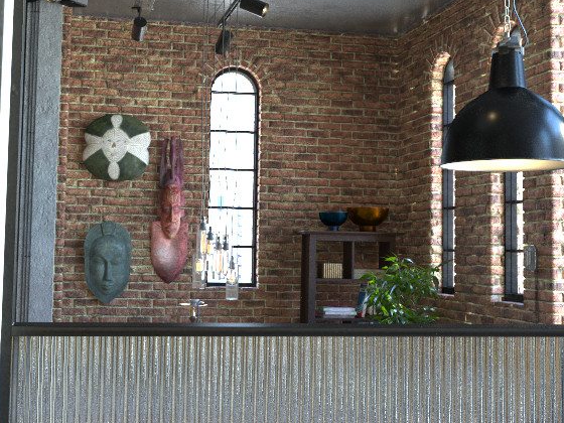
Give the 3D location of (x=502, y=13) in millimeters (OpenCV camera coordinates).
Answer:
(1382, -1252, 5694)

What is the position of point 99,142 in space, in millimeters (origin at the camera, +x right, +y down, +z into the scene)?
(-1394, -525, 6668)

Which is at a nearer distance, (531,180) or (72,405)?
(72,405)

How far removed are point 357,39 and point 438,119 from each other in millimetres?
1085

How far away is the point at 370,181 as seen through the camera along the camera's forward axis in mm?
7332

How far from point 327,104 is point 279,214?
3.24ft

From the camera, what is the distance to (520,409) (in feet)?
3.48

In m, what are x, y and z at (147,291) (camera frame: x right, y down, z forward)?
(-1.04, 0.62, 6.84)

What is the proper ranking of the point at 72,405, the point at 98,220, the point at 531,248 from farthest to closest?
the point at 98,220
the point at 531,248
the point at 72,405

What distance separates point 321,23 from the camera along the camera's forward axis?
7.08 metres

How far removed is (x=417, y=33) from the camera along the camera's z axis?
7.01m

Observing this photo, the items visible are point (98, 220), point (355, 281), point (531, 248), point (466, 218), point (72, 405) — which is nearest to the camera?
point (72, 405)

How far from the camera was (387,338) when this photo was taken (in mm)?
1023

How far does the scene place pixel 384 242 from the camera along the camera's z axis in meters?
7.10

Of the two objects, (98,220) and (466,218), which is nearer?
(466,218)

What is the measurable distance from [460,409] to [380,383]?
0.10 meters

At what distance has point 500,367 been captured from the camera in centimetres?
106

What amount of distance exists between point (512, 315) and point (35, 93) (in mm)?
3176

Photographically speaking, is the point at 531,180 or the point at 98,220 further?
the point at 98,220

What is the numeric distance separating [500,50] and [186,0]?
337 centimetres

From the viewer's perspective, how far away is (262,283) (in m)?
7.08

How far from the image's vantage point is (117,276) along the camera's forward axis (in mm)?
6702

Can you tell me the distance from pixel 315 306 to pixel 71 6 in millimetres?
3166
